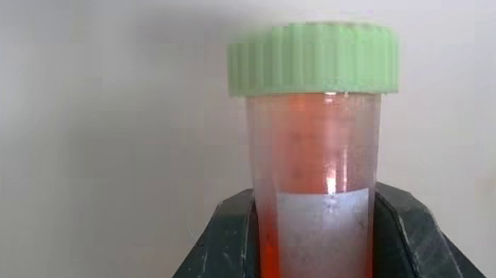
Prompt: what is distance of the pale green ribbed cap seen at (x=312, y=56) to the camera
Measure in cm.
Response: I'd estimate 7.0 cm.

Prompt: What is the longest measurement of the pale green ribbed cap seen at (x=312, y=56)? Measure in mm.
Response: Around 32 mm long.

